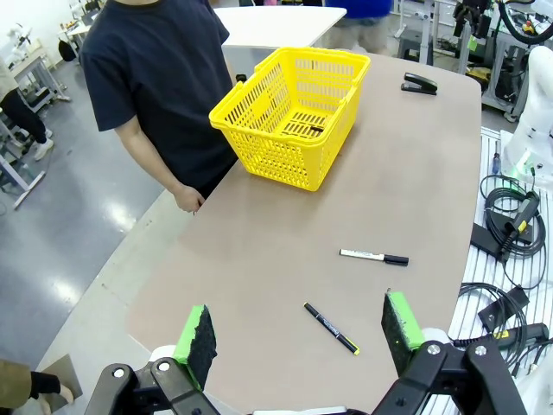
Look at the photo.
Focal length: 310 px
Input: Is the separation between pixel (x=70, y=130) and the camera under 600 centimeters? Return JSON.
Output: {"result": true}
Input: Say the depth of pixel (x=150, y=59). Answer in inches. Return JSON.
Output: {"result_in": 25.3}
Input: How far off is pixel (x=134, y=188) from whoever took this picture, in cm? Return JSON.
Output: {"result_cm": 219.0}
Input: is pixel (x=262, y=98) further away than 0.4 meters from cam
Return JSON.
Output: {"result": true}
